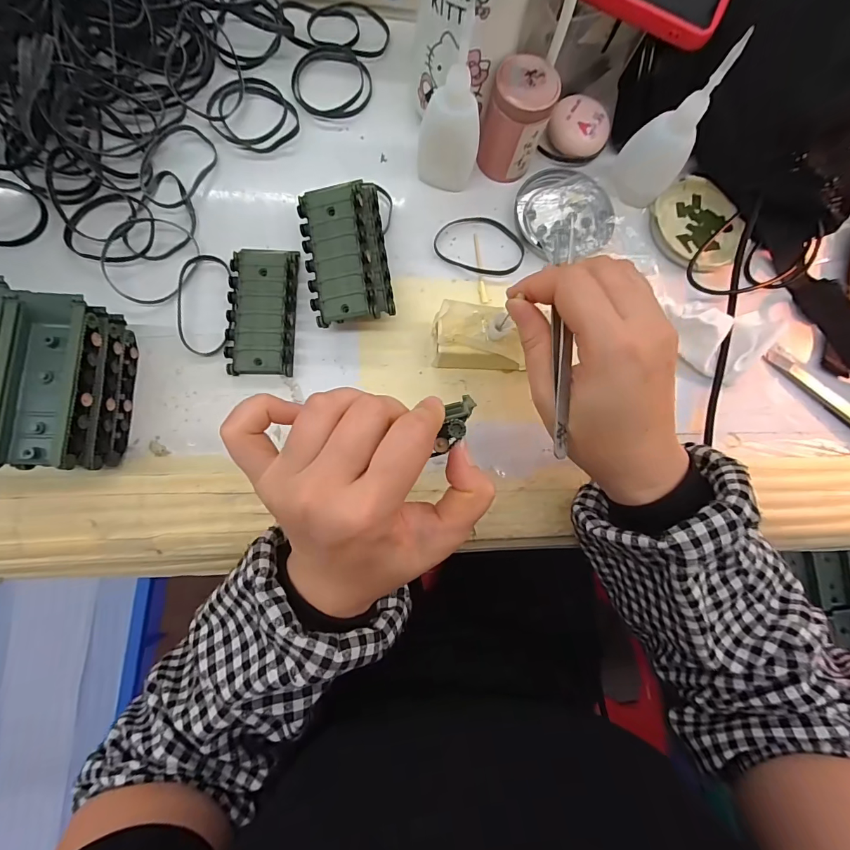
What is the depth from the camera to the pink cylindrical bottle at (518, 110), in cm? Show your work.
Opposite edges: (540, 57), (486, 177)
Physical size parallel to the image plane ≈ 9.8 cm
Apparent size = √((540 - 486)² + (177 - 57)²) = 132 px
Focal length ≈ 400 px
Depth = focal length × physical size / apparent size = 400 × 9.8 / 132 = 29.7 cm
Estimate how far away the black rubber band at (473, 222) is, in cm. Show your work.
Opposite edges: (437, 231), (523, 259)
Physical size parallel to the image plane ≈ 7.1 cm
Apparent size = √((523 - 437)² + (259 - 231)²) = 90 px
Depth = focal length × physical size / apparent size = 400 × 7.1 / 90 = 31.6 cm
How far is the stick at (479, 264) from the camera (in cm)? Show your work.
Opposite edges: (473, 233), (484, 304)
Physical size parallel to the image plane ≈ 5.6 cm
Apparent size = √((484 - 473)² + (304 - 233)²) = 72 px
Depth = focal length × physical size / apparent size = 400 × 5.6 / 72 = 31.1 cm
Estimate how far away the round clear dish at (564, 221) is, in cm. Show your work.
Opposite edges: (514, 216), (614, 216)
Physical size parallel to the image plane ≈ 8.0 cm
Apparent size = 614 - 514 = 100 px
Depth = focal length × physical size / apparent size = 400 × 8.0 / 100 = 32.0 cm
